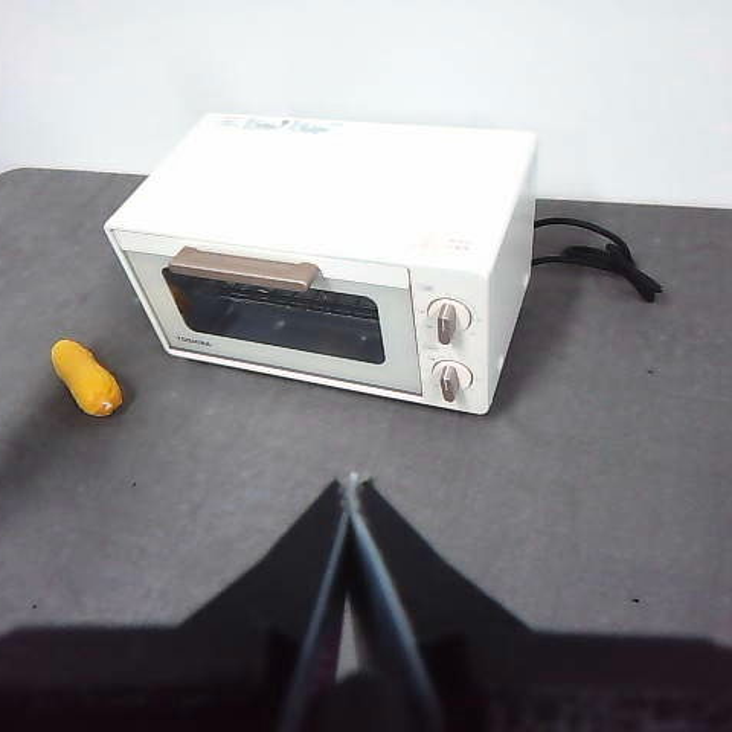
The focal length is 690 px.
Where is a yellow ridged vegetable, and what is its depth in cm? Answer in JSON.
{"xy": [93, 388], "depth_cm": 71.9}
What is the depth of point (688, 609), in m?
0.534
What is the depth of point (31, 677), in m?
0.052
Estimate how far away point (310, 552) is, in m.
0.097
